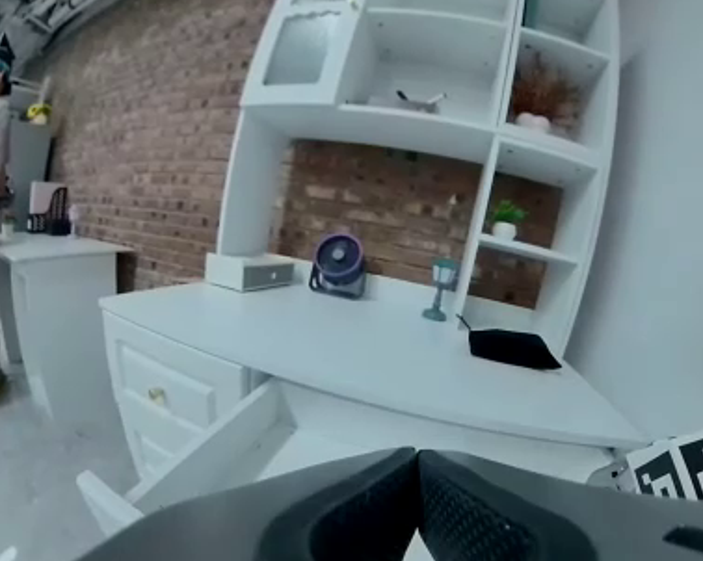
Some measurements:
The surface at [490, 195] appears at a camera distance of 0.858 metres.
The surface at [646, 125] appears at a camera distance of 0.516 metres.
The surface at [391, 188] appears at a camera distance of 0.969 metres.
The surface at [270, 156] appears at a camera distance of 0.948 metres.
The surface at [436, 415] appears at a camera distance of 0.328 metres.
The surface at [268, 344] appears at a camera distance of 0.460 metres.
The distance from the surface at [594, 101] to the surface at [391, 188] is 0.699 metres.
